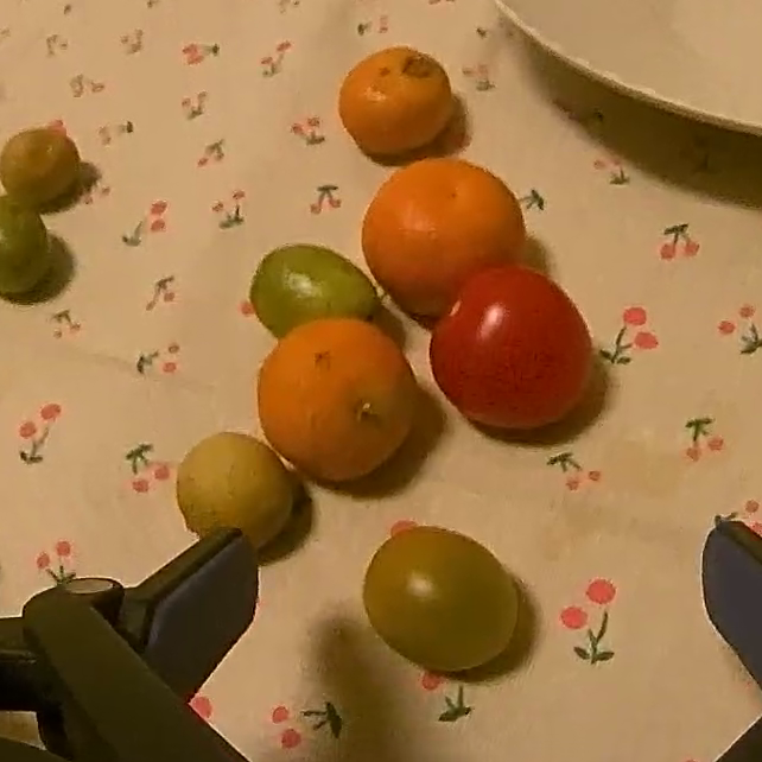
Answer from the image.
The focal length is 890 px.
Does a leftward nudge carry the red tomato at (x=509, y=347) toward the centre or away from the centre of the image?
toward the centre
Numbering the items starting from the image's right edge, which gets number 1, the yellow-green fruit at (x=439, y=597) or the green fruit at (x=313, y=289)?
the yellow-green fruit
In a mirrored, selfie-style preview of this shot, which way from the green fruit at (x=313, y=289) is the red tomato at (x=509, y=347): right or left?
left
Taking the top-left corner as the origin, which would have the maximum y pixel coordinate, the red tomato at (x=509, y=347) or the yellow-green fruit at (x=439, y=597)?
the yellow-green fruit
